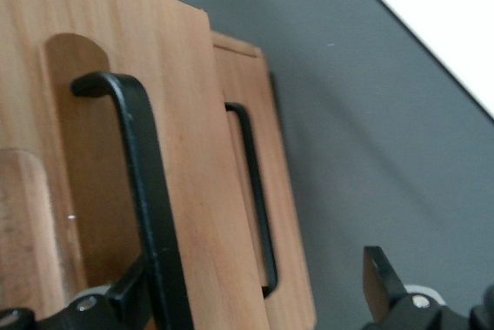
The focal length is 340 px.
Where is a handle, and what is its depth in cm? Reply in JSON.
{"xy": [232, 106], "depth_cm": 29.0}
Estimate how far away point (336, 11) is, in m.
0.367
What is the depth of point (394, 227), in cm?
35.3
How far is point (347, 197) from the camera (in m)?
0.374
